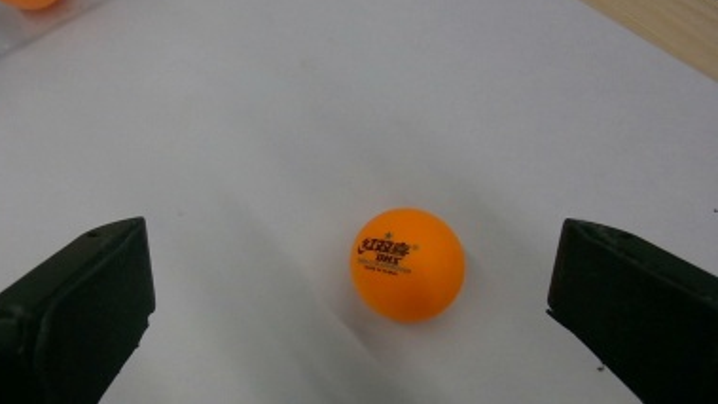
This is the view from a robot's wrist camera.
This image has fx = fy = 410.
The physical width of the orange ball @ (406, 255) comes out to 1.4 inches.
